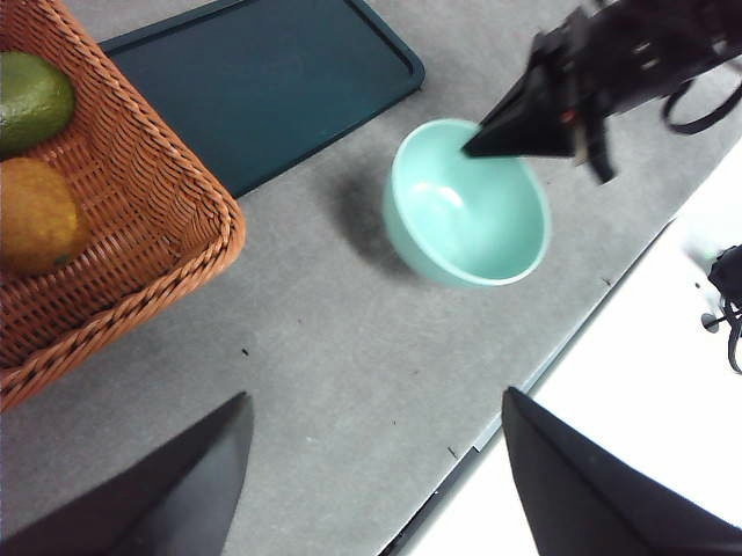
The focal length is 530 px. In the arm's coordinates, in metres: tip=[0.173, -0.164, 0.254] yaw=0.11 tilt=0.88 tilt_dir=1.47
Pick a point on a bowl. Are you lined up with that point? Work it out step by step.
Bowl: at (466, 203)
Going straight down, the gripper lands at: (289, 505)
Gap right in the picture ≈ 0.124 m
Gap up in the picture ≈ 0.226 m
Picture right, in the arm's axes = (cos(yaw), sin(yaw)) = (cos(0.11), sin(0.11)) = (0.994, 0.110)
Picture up, in the arm's axes = (-sin(yaw), cos(yaw)) = (-0.110, 0.994)
Move = gap right * picture right + gap up * picture up = 0.124 * (0.994, 0.110) + 0.226 * (-0.110, 0.994) = (0.098, 0.238) m
New position = tip + move = (0.173, -0.164) + (0.098, 0.238) = (0.271, 0.074) m
Distance to move = sqrt(0.098^2 + 0.238^2) = 0.257 m
Lined up (within 0.02 m)? 0.257 >= 0.02, so no
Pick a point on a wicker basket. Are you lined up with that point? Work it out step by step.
Wicker basket: at (140, 266)
Going straight down, the gripper lands at: (289, 505)
Gap right in the picture ≈ -0.110 m
Gap up in the picture ≈ 0.142 m
Picture right, in the arm's axes = (cos(yaw), sin(yaw)) = (cos(0.11), sin(0.11)) = (0.994, 0.110)
Picture up, in the arm's axes = (-sin(yaw), cos(yaw)) = (-0.110, 0.994)
Move = gap right * picture right + gap up * picture up = -0.110 * (0.994, 0.110) + 0.142 * (-0.110, 0.994) = (-0.125, 0.129) m
New position = tip + move = (0.173, -0.164) + (-0.125, 0.129) = (0.048, -0.035) m
Distance to move = sqrt((-0.125)^2 + 0.129^2) = 0.180 m
Lined up (within 0.02 m)? 0.180 >= 0.02, so no
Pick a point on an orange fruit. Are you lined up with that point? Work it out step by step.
Orange fruit: at (35, 213)
Going straight down, the gripper lands at: (289, 505)
Gap right in the picture ≈ -0.158 m
Gap up in the picture ≈ 0.141 m
Picture right, in the arm's axes = (cos(yaw), sin(yaw)) = (cos(0.11), sin(0.11)) = (0.994, 0.110)
Picture up, in the arm's axes = (-sin(yaw), cos(yaw)) = (-0.110, 0.994)
Move = gap right * picture right + gap up * picture up = -0.158 * (0.994, 0.110) + 0.141 * (-0.110, 0.994) = (-0.173, 0.123) m
New position = tip + move = (0.173, -0.164) + (-0.173, 0.123) = (0.000, -0.041) m
Distance to move = sqrt((-0.173)^2 + 0.123^2) = 0.212 m
Lined up (within 0.02 m)? 0.212 >= 0.02, so no
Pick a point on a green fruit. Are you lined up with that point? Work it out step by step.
Green fruit: at (29, 97)
Going straight down, the gripper lands at: (289, 505)
Gap right in the picture ≈ -0.180 m
Gap up in the picture ≈ 0.217 m
Picture right, in the arm's axes = (cos(yaw), sin(yaw)) = (cos(0.11), sin(0.11)) = (0.994, 0.110)
Picture up, in the arm's axes = (-sin(yaw), cos(yaw)) = (-0.110, 0.994)
Move = gap right * picture right + gap up * picture up = -0.180 * (0.994, 0.110) + 0.217 * (-0.110, 0.994) = (-0.203, 0.196) m
New position = tip + move = (0.173, -0.164) + (-0.203, 0.196) = (-0.030, 0.032) m
Distance to move = sqrt((-0.203)^2 + 0.196^2) = 0.282 m
Lined up (within 0.02 m)? 0.282 >= 0.02, so no
